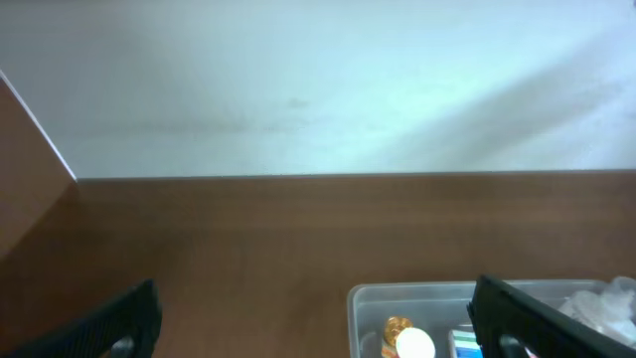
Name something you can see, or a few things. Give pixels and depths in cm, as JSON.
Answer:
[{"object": "white wall", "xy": [318, 89], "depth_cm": 59.3}]

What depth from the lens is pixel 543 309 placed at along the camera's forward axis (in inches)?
2.80

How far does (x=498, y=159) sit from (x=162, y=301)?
2.295ft

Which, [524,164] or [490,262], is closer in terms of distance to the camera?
[490,262]

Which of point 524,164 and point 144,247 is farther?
point 524,164

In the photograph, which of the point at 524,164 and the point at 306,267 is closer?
the point at 306,267

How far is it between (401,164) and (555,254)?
1.038 ft

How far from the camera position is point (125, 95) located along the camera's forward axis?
0.60 metres

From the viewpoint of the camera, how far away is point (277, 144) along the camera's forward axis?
2.196 feet

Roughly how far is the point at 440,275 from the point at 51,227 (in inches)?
28.27

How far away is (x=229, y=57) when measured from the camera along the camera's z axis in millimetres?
554

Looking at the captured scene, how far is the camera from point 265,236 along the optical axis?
58.8 centimetres

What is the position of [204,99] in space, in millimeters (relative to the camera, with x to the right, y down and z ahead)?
(-216, -151, 605)

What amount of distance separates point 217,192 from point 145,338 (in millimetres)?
617

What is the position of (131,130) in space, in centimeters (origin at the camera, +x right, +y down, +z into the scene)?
(-37.7, -9.9, 64.6)

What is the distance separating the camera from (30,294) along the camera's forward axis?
0.50 metres

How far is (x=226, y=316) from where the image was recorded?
1.545 feet

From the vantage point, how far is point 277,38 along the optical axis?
1.756ft
